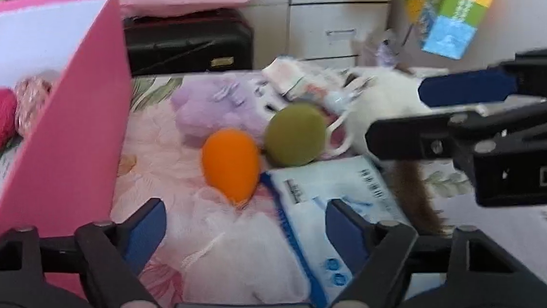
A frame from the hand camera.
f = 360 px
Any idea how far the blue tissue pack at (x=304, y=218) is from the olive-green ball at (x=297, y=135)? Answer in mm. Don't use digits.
Fifty-seven millimetres

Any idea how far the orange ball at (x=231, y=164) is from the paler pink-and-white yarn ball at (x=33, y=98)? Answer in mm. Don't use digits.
One hundred sixty-six millimetres

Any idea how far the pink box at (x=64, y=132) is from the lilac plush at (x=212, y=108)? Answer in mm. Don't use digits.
One hundred twenty-two millimetres

